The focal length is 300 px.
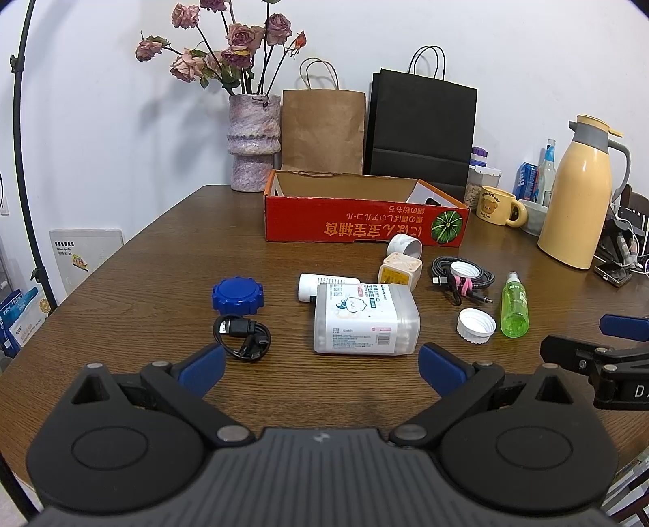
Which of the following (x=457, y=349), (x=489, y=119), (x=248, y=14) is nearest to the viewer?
(x=457, y=349)

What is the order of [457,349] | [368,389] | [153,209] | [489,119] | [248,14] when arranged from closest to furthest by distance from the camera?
[368,389], [457,349], [248,14], [489,119], [153,209]

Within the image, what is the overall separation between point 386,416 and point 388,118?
2.049 feet

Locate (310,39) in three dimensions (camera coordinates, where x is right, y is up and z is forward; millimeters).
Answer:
(-33, 588, 605)

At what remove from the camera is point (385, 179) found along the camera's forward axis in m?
0.626

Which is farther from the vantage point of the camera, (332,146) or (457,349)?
(332,146)

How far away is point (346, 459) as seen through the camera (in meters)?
0.051

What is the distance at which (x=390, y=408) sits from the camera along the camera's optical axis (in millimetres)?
195

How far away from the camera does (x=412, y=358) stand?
242 mm

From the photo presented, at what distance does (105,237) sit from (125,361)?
34.84 inches

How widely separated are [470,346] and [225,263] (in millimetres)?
297

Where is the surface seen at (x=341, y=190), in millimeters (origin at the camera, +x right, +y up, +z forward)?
(39, 170, 630)

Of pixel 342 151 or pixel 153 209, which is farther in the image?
pixel 153 209

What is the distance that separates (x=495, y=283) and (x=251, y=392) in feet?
1.134

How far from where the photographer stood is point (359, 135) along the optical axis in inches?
26.62

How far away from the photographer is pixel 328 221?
0.428 meters

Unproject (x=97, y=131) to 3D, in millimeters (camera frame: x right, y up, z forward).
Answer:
(-710, 440, 681)

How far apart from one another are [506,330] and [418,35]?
75.5 centimetres

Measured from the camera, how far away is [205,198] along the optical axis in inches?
24.78

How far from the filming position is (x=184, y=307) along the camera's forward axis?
283 mm

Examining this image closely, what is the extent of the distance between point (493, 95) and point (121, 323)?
3.191 ft

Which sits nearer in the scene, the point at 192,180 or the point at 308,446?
the point at 308,446

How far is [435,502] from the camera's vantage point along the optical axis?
0.038 m
